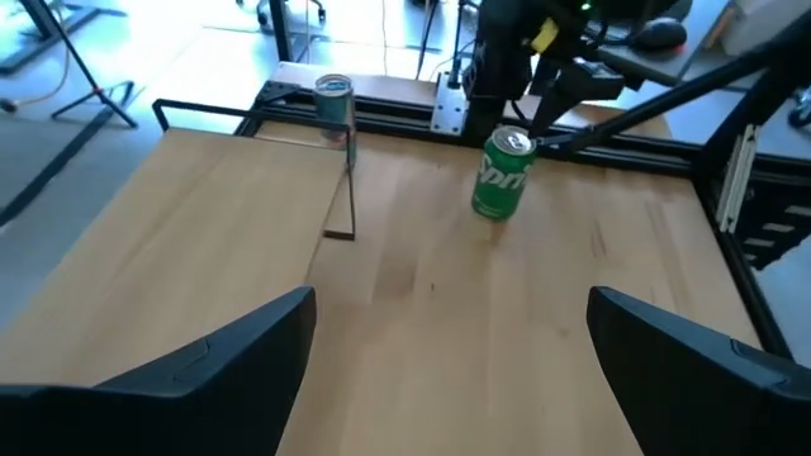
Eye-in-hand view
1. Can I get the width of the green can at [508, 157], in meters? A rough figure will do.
Probably around 0.06 m.
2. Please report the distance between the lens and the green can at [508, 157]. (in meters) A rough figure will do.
I'd say 0.49 m.
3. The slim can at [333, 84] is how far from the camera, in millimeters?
Approximately 534 mm.
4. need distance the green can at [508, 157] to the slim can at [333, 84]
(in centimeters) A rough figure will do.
approx 25 cm
